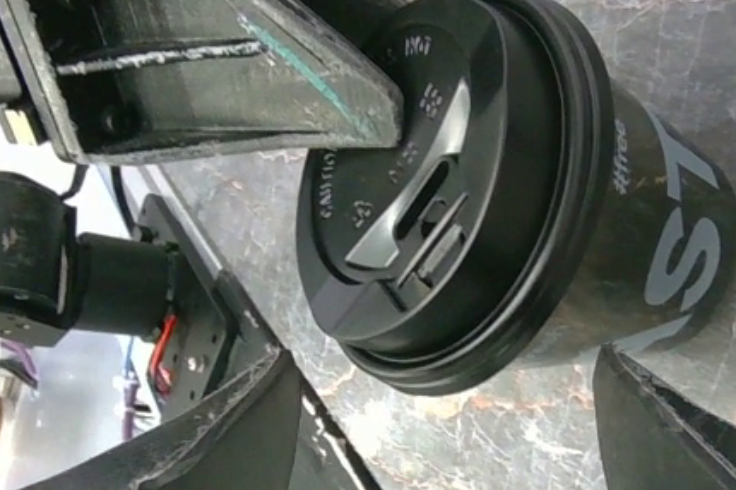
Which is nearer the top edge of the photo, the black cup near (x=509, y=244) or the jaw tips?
the black cup near (x=509, y=244)
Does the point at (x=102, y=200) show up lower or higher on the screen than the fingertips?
higher
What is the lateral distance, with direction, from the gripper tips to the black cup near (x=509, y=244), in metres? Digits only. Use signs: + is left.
-0.012
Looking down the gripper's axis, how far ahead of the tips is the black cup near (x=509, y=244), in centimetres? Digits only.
1.0
